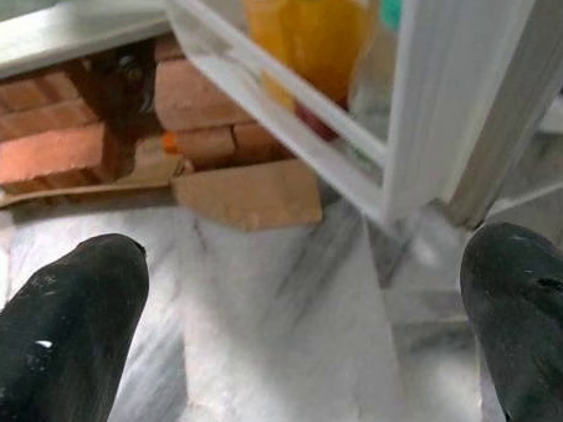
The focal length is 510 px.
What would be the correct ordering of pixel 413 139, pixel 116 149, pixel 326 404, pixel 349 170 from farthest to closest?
1. pixel 116 149
2. pixel 326 404
3. pixel 349 170
4. pixel 413 139

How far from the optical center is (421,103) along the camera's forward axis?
0.284 m

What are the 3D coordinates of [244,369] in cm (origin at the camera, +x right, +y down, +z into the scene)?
(-5.3, 22.7, 71.2)

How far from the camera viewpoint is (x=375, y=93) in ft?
1.226

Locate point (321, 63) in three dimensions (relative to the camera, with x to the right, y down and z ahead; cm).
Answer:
(3.2, -11.8, 41.2)

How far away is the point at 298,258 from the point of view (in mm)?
765

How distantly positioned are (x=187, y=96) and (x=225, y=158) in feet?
0.416

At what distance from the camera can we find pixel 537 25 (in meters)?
0.267

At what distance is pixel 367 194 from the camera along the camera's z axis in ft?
1.403

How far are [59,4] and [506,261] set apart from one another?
799 mm

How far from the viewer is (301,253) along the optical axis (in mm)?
767

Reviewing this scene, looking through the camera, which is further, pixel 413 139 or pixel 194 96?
pixel 194 96

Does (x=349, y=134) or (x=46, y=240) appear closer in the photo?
(x=349, y=134)

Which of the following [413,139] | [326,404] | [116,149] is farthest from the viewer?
[116,149]

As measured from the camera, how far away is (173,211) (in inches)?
32.86

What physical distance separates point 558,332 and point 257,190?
0.714 meters

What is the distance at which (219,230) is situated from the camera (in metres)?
0.808

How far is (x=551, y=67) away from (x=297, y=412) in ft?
1.772

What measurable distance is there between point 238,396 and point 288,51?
484mm

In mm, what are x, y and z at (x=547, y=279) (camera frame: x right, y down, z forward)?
(39, 10, 74)

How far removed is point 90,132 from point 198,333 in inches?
14.98

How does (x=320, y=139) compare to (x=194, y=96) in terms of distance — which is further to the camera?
(x=194, y=96)

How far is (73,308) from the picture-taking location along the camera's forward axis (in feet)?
0.218
